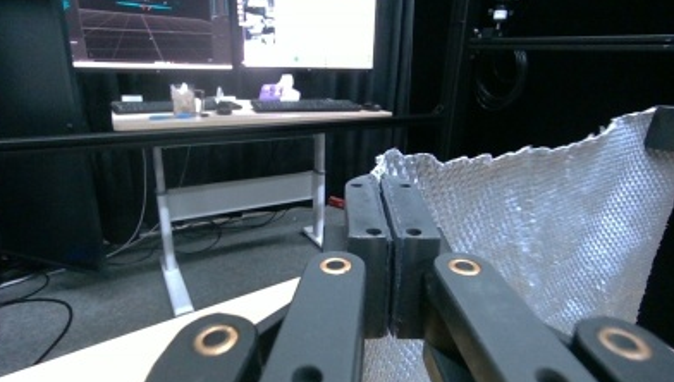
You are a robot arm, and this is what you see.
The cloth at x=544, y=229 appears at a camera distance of 20 cm.
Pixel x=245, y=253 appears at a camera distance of 186 cm.
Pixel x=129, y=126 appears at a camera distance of 109 cm.
